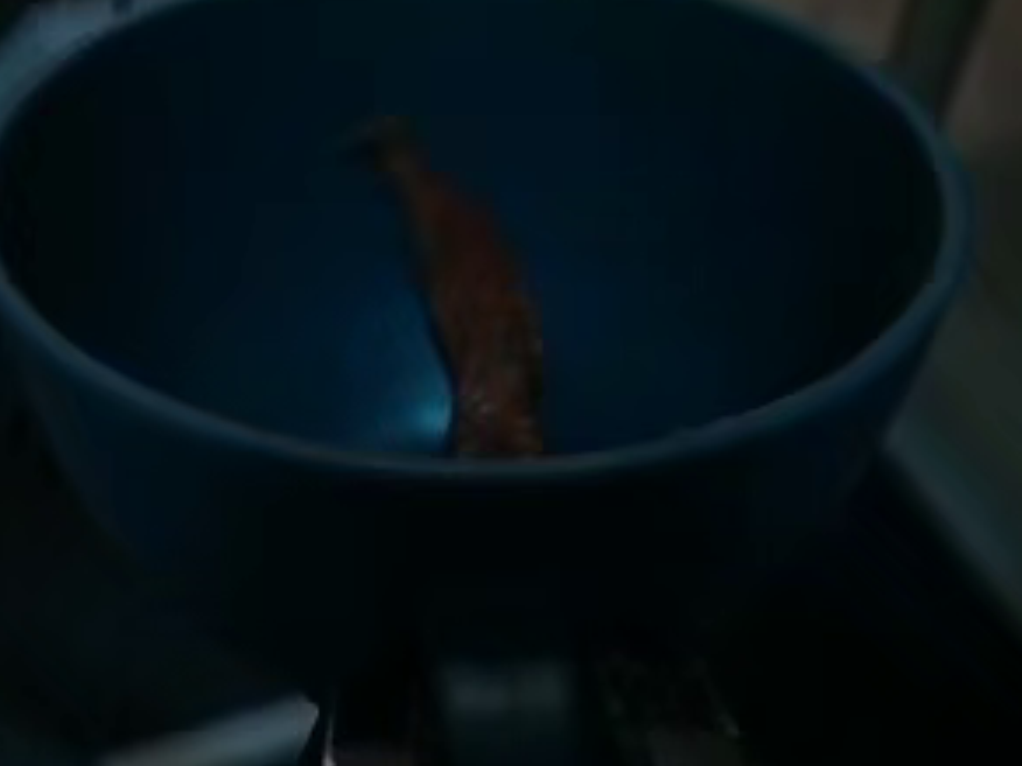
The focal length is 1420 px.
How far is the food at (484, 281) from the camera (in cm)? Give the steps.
Real size ≈ 1.0 cm
Edges: (428, 298), (519, 272)
Size in pixels = √((519 − 428)² + (298 − 272)²) = 95 px
Distance from the camera = focal length × real size ÷ size in pixels = 1420 × 1.0 ÷ 95 = 14.9 cm
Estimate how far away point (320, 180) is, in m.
0.171
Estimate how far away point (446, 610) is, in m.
0.106
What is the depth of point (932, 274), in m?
0.110
